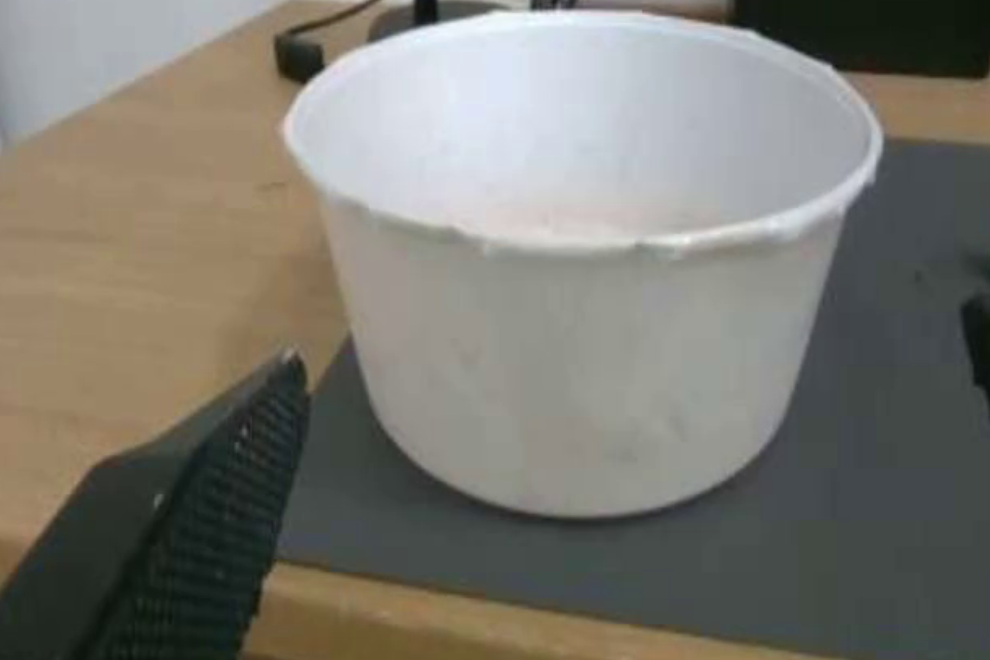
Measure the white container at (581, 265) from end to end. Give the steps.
Real span ≈ 23.1 cm
Endpoints: (581, 13), (581, 516)
Span in pixels = 516 − 13 = 503 px
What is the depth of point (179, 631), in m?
0.078
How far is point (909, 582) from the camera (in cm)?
27.4
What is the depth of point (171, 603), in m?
0.077
